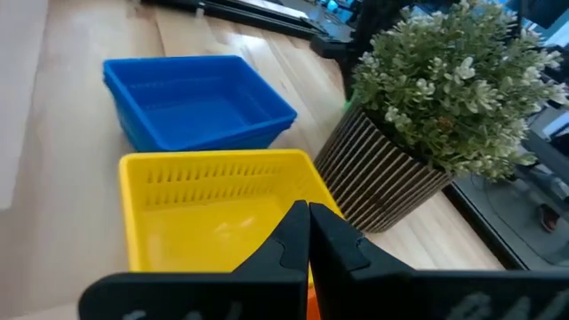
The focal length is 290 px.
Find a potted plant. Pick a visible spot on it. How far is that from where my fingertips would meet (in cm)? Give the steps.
Where the fingertips would meet: at (310, 211), depth ≈ 10.9 cm
Potted plant: at (451, 88), depth ≈ 21.4 cm
Ahead = object depth − fingertip depth = 21.4 − 10.9 = 10.5 cm
Right of the fingertips ≈ 11.6 cm
Down from the fingertips ≈ -7.4 cm
Total distance = √(ahead² + right² + down²) = √(10.5² + 11.6² + (-7.4)²) = 17.3 cm
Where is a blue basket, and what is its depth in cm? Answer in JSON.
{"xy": [198, 103], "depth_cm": 35.4}
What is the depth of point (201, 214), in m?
0.245
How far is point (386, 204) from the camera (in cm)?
29.8
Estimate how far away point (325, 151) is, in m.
0.343
